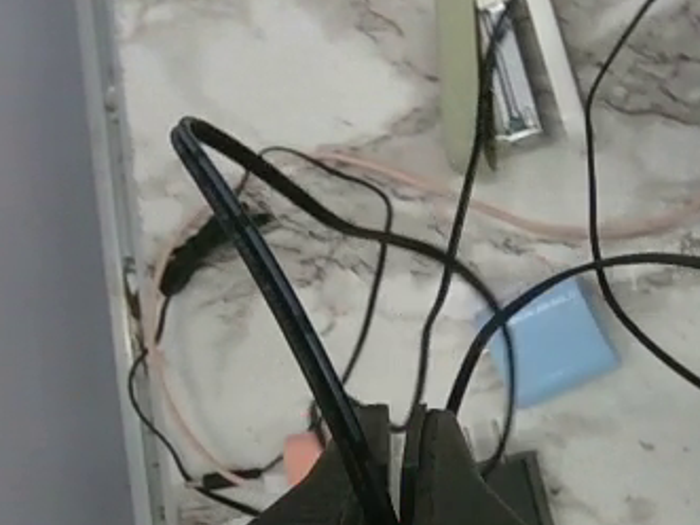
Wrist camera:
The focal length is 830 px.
Query: What is the distance between the camera and point (261, 66)? No need to be exact.
Result: 390mm
Query: Tell me the distance from the viewpoint to point (273, 208). No need to be exact.
Result: 383mm
Query: Which is at a greater distance from the camera, point (620, 39) or point (210, 214)?
Result: Point (210, 214)
Query: Does point (201, 3) lie farther from the camera than point (690, 214)? True or false?
Result: True
